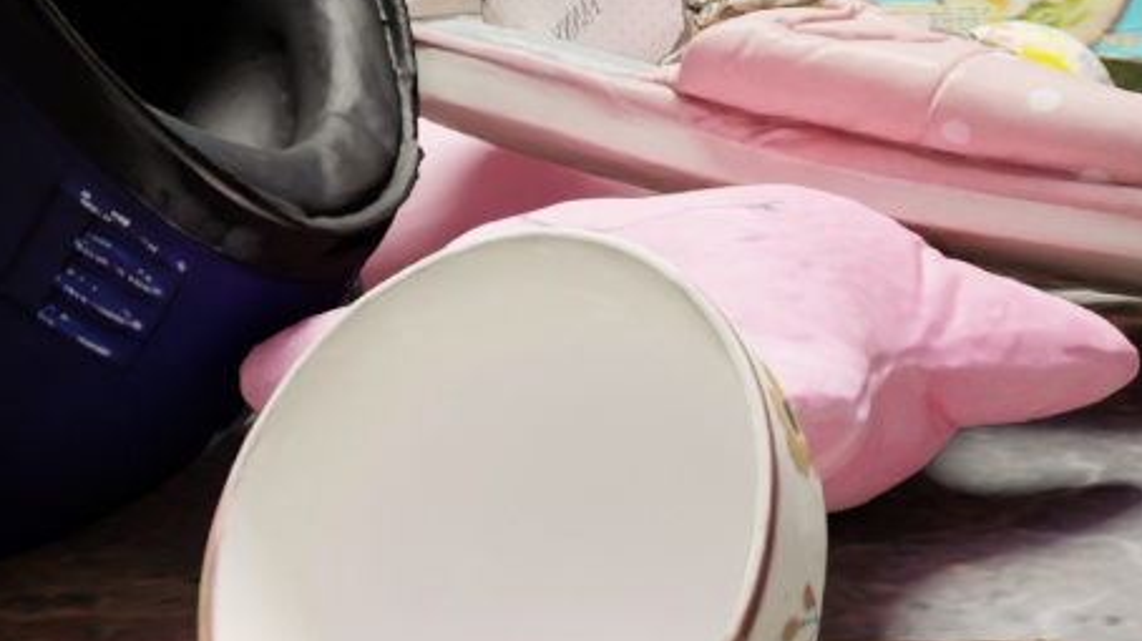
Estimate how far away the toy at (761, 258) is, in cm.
53.2
